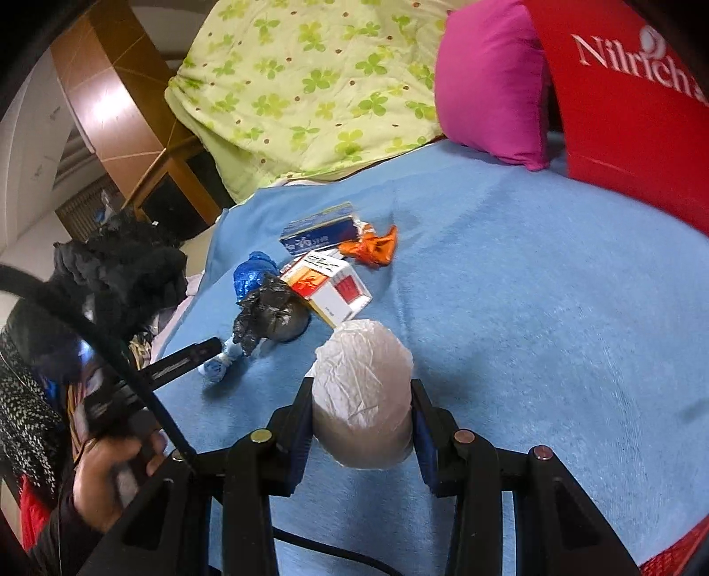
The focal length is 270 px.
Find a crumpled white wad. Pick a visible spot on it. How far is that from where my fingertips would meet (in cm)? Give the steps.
Where the fingertips would meet: at (360, 387), depth ~ 12.9 cm
Crumpled white wad: at (361, 385), depth ~ 9.4 cm
Forward = object depth - fingertip depth = 9.4 - 12.9 = -3.5 cm
Right of the fingertips ~ 0.0 cm
Down from the fingertips ~ -1.1 cm
Straight-line distance = sqrt(forward**2 + right**2 + down**2) = sqrt((-3.5)**2 + 0.0**2 + (-1.1)**2) = 3.7 cm
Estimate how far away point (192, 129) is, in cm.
77.0
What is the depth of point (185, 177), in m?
0.789
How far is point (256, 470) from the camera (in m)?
0.061
